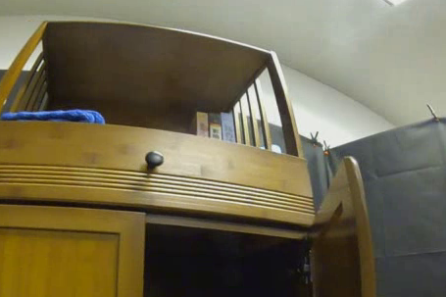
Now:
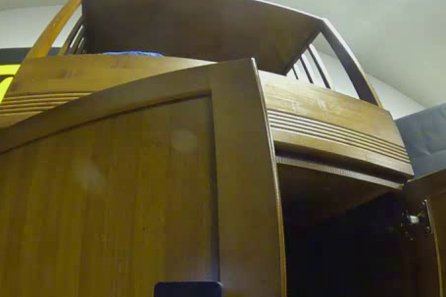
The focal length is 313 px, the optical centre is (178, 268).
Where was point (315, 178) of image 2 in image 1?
[216, 232]
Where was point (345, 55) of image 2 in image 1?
[281, 95]
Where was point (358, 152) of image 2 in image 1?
[255, 209]
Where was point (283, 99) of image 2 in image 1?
[193, 163]
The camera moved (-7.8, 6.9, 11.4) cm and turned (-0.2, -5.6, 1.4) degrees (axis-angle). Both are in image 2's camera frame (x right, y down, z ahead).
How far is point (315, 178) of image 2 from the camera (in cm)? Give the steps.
Match in image 1: (216, 232)
Lens distortion: too large to triangulate
Depth by eye ≈ 38.6 cm
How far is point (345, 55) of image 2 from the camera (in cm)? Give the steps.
Match in image 1: (281, 95)
Lens distortion: too large to triangulate
Depth by eye ≈ 48.0 cm
